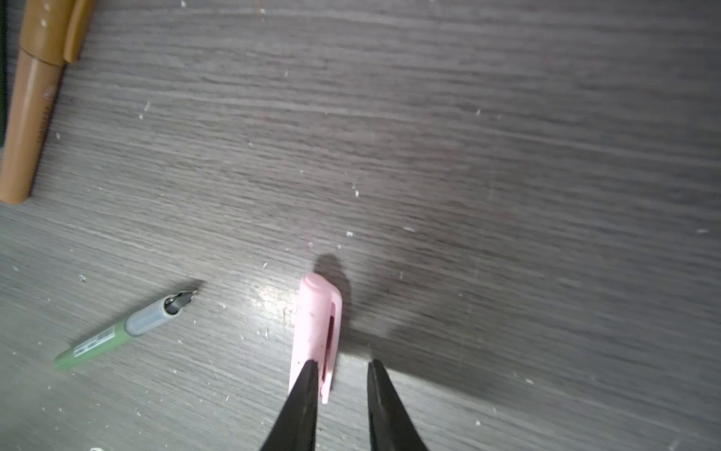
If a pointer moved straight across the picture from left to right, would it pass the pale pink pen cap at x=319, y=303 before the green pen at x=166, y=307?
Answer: No
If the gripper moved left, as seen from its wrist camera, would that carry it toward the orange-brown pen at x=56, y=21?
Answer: Yes
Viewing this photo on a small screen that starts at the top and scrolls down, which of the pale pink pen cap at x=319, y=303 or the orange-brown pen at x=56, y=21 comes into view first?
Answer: The orange-brown pen
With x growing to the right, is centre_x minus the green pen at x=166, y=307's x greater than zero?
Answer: Yes
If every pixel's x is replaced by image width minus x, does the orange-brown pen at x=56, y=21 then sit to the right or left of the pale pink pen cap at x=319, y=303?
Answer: Right
